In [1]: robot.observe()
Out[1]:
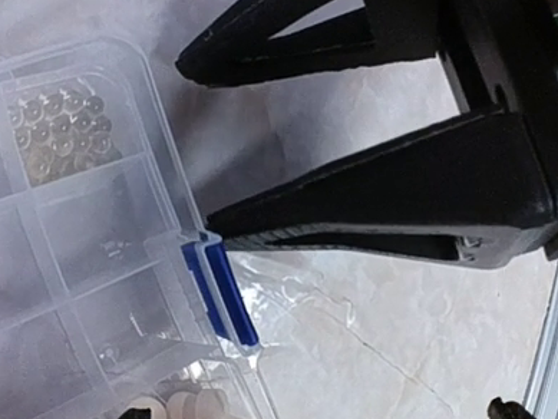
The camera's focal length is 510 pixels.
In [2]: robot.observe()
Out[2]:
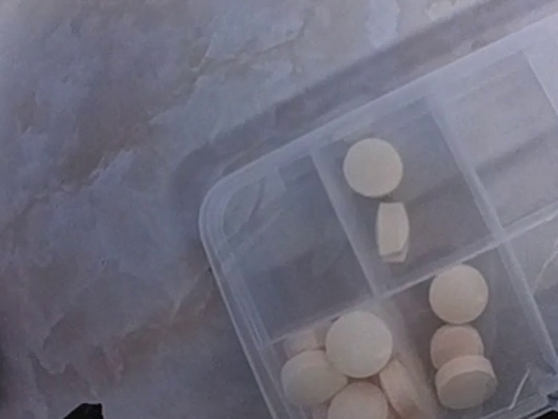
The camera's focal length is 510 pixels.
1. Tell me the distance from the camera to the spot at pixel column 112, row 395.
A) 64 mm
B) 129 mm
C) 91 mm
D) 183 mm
B)
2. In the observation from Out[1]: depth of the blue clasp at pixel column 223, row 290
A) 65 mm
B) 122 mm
B)
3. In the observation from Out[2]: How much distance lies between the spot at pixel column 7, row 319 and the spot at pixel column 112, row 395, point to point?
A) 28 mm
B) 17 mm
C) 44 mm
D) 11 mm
C)
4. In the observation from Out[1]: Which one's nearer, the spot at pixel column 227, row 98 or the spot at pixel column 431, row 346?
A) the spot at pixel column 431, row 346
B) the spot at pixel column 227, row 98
B)
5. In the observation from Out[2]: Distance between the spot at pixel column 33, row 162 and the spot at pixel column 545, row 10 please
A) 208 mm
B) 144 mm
B)
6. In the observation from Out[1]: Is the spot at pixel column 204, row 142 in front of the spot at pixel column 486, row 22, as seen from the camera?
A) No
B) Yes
A)
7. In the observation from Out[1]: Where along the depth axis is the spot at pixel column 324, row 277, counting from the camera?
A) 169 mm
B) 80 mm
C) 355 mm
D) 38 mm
A)
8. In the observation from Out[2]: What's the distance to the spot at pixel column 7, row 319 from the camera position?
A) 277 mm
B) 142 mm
B)
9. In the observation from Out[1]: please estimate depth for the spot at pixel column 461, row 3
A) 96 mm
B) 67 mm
A)
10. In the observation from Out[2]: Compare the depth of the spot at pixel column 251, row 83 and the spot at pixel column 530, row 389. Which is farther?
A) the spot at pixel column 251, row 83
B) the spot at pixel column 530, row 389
A)
